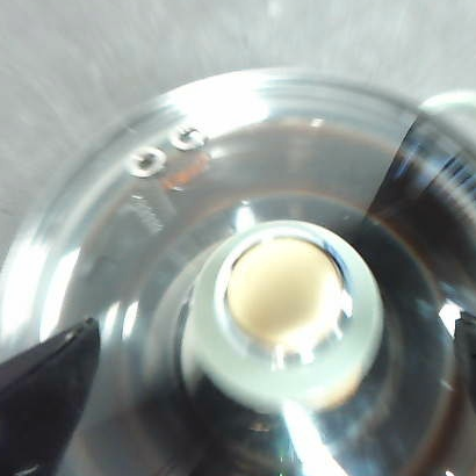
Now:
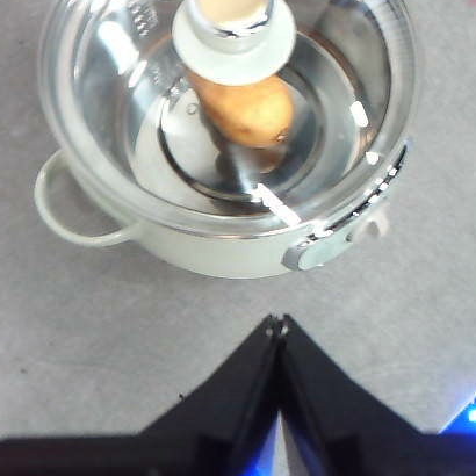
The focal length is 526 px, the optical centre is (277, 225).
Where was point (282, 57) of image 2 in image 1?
[363, 364]
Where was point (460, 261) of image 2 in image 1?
out of view
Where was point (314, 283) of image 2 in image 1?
out of view
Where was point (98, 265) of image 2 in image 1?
out of view
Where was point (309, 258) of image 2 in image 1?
out of view
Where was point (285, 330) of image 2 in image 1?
on the gripper
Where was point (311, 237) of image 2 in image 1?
out of view
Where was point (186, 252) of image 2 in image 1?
out of view
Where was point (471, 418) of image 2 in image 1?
out of view
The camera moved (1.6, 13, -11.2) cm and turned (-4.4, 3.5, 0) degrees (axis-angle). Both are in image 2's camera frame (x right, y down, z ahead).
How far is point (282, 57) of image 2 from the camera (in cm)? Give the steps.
Match in image 1: (363, 364)
Lens distortion: small
With the camera's turn undone = (363, 364) rotated by (4.4, -3.5, 0) degrees = (329, 321)
Disparity in y = 321 - 57 = 264 px
Pixels from centre = 321 - 225 = 96 px
Depth = (focal length * move down - pixels from centre * move ahead) / disparity = (526 * 13 - 96 * (-11.2)) / 264 = (6838 - (-1075.2)) / 264 = 7913.2 / 264 = 30.0 cm
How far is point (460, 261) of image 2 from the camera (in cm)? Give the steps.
Match in image 1: out of view, so can't triangulate
Depth ~ 44.9 cm
